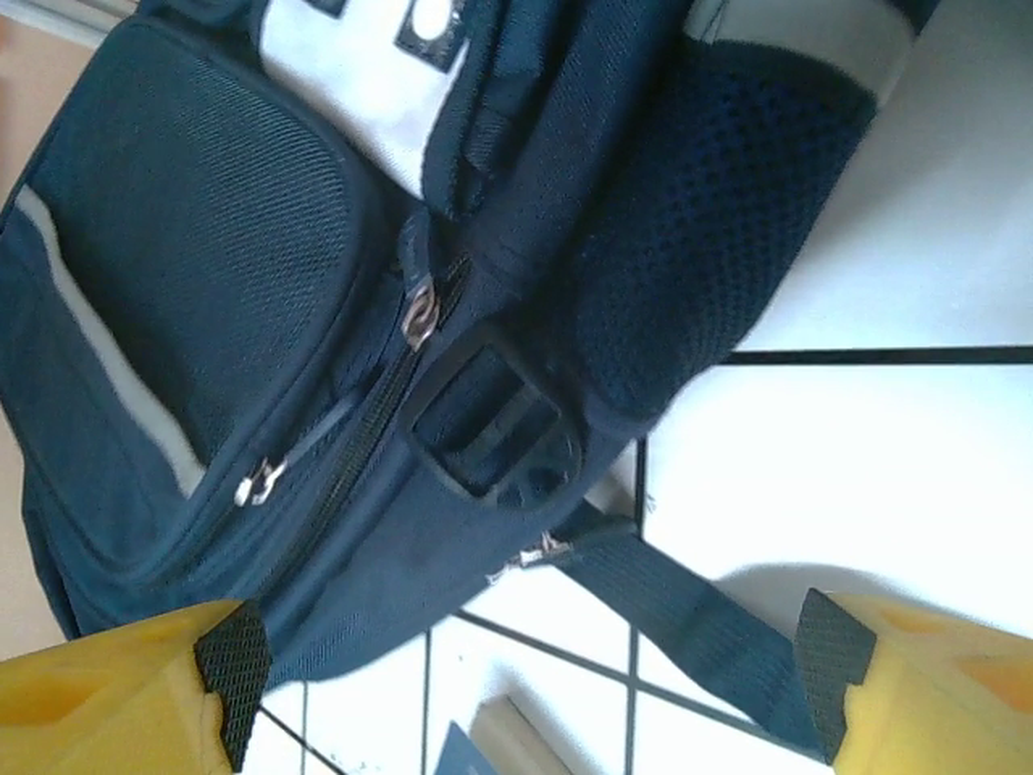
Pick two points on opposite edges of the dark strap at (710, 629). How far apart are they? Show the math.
Physical size ≈ 2.4 cm
Opposite edges: (682, 670), (732, 599)
Apparent size = √((732 - 682)² + (670 - 599)²) = 87 px
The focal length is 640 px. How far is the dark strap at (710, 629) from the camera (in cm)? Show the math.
Depth = focal length × physical size / apparent size = 640 × 2.4 / 87 = 17.7 cm
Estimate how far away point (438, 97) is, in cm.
15.6
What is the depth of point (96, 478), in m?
0.214
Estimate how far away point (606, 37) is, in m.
0.125
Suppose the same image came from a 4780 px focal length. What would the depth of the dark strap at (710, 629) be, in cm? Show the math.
Depth = focal length × physical size / apparent size = 4780 × 2.4 / 87 = 131.9 cm
